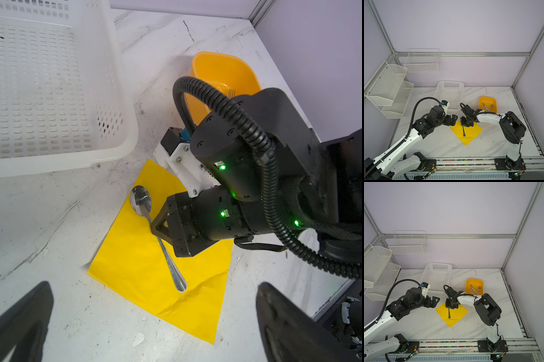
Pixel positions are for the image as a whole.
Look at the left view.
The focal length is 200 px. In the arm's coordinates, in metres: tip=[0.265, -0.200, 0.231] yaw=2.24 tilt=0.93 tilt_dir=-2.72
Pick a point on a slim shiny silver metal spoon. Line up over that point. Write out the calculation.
Slim shiny silver metal spoon: at (141, 201)
Where the gripper would land: (106, 285)
Error right in the image ~ 0.041 m
Error up in the image ~ 0.110 m
Image right, in the arm's axes = (cos(yaw), sin(yaw)) = (cos(2.24), sin(2.24)) = (-0.620, 0.784)
Image up, in the arm's axes = (-sin(yaw), cos(yaw)) = (-0.784, -0.620)
Move = error right * image right + error up * image up = 0.041 * (-0.620, 0.784) + 0.110 * (-0.784, -0.620) = (-0.112, -0.036) m
New position = tip + move = (0.265, -0.200) + (-0.112, -0.036) = (0.153, -0.236) m
Length of the move = sqrt((-0.112)**2 + (-0.036)**2) = 0.118 m
Already lined up (within 0.02 m)? 0.118 >= 0.02, so no
